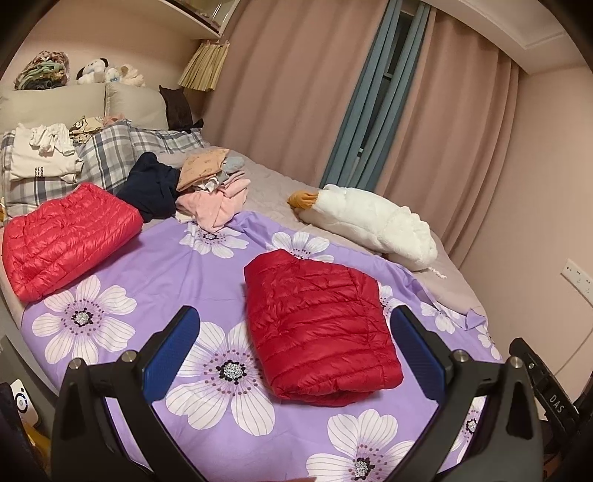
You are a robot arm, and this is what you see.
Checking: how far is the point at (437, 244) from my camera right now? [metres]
1.227 metres.
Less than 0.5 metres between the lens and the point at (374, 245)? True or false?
False.
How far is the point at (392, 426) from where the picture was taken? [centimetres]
29.2 centimetres.
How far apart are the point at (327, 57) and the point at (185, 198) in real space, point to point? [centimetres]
130.6 centimetres.
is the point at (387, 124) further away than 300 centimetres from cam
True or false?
False.
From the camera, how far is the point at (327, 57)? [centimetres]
113.8 centimetres.
